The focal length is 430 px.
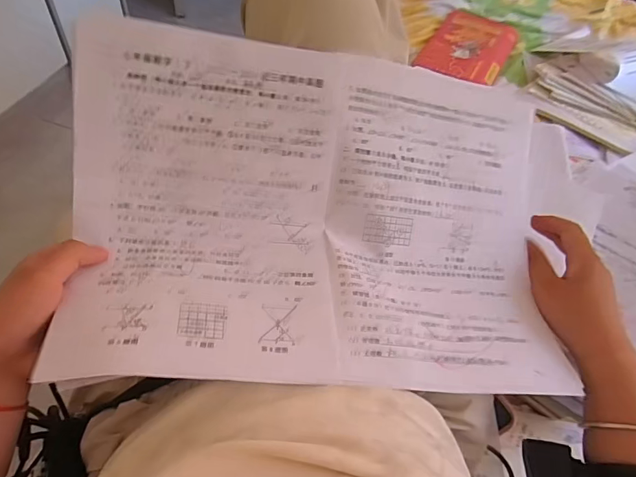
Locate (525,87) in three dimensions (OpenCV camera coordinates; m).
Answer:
(0.417, -0.302, 0.934)

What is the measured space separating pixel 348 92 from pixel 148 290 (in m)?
0.21

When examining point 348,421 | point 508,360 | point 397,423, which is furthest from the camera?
point 508,360

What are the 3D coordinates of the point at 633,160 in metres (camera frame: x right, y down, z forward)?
(0.428, -0.103, 0.629)

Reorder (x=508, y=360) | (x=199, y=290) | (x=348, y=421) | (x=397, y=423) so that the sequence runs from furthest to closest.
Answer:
1. (x=508, y=360)
2. (x=199, y=290)
3. (x=397, y=423)
4. (x=348, y=421)

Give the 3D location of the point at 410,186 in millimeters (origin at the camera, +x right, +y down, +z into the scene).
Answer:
(77, -43, 372)

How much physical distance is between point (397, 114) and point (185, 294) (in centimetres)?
22.1

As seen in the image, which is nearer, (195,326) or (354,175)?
(195,326)

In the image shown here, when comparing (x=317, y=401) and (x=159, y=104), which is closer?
(x=317, y=401)

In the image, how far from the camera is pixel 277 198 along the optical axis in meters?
0.35

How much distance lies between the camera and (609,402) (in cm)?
33.1

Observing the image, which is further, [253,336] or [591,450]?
[591,450]

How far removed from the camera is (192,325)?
0.28m

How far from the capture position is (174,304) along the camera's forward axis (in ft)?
0.93

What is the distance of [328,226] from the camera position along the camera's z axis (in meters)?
0.36

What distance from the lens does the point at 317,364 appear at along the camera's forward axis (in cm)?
28.1

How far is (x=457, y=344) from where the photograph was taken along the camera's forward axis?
329 millimetres

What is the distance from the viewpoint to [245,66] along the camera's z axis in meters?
0.33

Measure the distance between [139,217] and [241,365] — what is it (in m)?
0.14

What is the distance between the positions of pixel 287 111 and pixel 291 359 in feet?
0.62

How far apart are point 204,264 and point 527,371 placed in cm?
25.6

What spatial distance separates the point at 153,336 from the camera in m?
0.26

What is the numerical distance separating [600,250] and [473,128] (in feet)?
0.81
